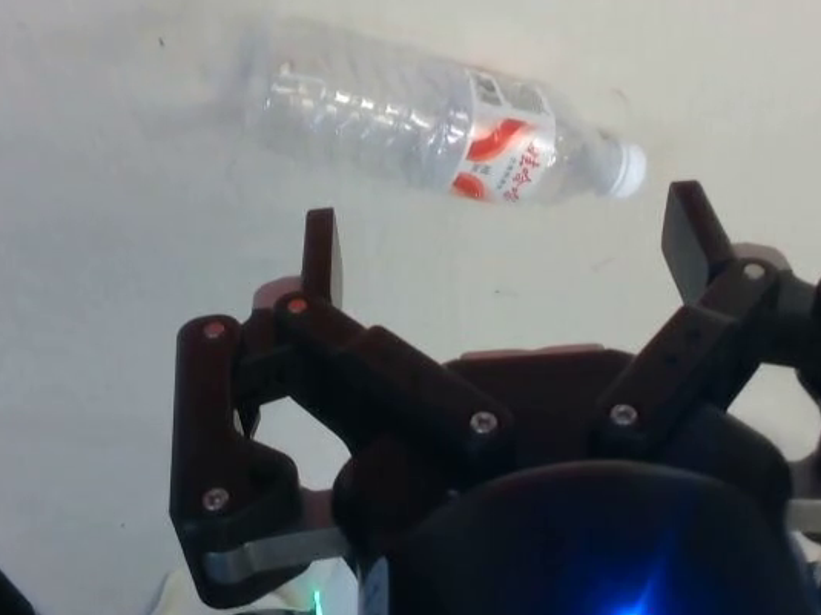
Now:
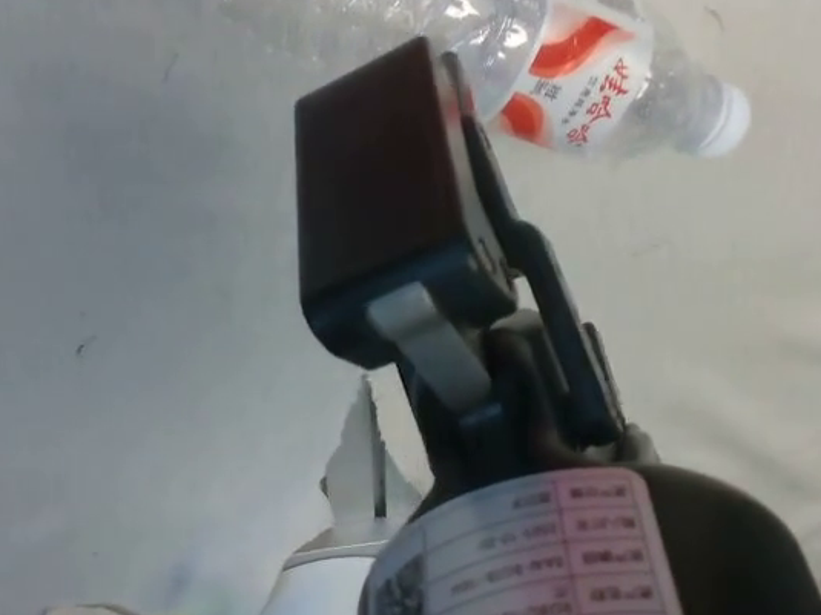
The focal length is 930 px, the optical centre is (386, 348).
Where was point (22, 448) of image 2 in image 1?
[142, 444]
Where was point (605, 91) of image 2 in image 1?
[523, 165]
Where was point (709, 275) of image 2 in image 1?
[658, 277]
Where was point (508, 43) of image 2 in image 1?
[450, 142]
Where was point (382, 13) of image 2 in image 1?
[362, 132]
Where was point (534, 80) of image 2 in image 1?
[471, 163]
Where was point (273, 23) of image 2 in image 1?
[291, 146]
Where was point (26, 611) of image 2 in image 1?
[152, 576]
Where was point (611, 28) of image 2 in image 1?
[521, 124]
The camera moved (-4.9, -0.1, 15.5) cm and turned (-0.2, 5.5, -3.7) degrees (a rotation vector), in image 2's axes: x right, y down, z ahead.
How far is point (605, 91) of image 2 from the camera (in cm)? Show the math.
Same point in image 1: (523, 165)
Lens distortion: small
Corrected for the turn = (523, 165) rotated by (0.2, -5.5, 3.7) degrees = (444, 170)
Disparity in x = 444 − 605 = -161 px
Pixels from centre = 444 − 386 = 58 px
Depth = (focal length × move right − pixels from centre × move ahead) / disparity = (930 × (-4.9) − 58 × 15.5) / (-161) = (-4557 − 899) / (-161) = -5456 / (-161) = 33.9 cm
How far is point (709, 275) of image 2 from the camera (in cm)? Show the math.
Same point in image 1: (658, 277)
Lens distortion: small
Corrected for the turn = (658, 277) rotated by (0.2, -5.5, 3.7) degrees = (568, 290)
Disparity in x = 568 − 709 = -141 px
Pixels from centre = 568 − 386 = 182 px
Depth = (focal length × move right − pixels from centre × move ahead) / disparity = (930 × (-4.9) − 182 × 15.5) / (-141) = (-4557 − 2821) / (-141) = -7378 / (-141) = 52.3 cm
